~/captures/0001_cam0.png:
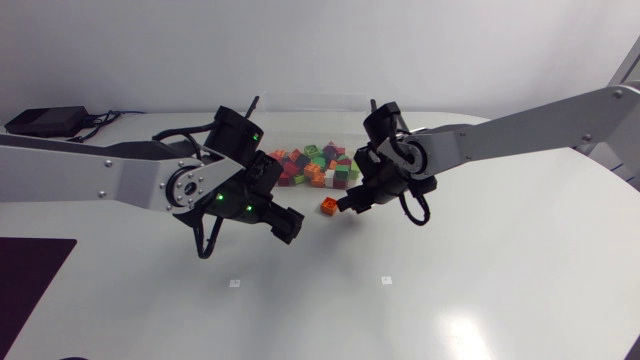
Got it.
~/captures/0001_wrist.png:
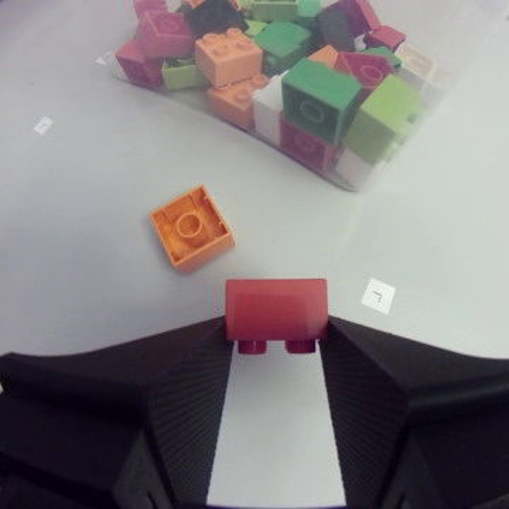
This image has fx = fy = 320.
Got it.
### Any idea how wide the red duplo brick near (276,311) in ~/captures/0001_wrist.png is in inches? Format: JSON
{"answer_in": 0.7}

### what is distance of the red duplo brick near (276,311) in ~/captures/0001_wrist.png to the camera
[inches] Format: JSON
{"answer_in": 3.7}

